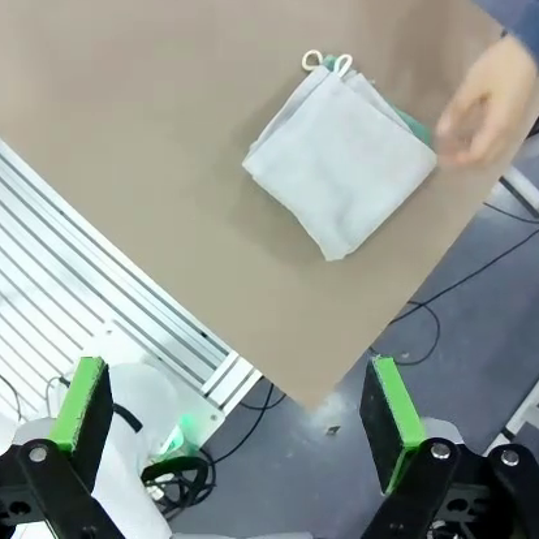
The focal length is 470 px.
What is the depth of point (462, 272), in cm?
144.1
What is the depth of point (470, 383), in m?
1.421
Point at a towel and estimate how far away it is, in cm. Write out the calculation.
Pixel: (336, 158)
Opposite edges: (284, 107), (391, 213)
Size in the image = √((391 - 284)² + (213 - 107)²) = 151 px
True size ≈ 17.8 cm
Depth = focal length · true size / size in the image = 470 · 17.8 / 151 = 55.4 cm
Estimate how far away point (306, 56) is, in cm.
58.0
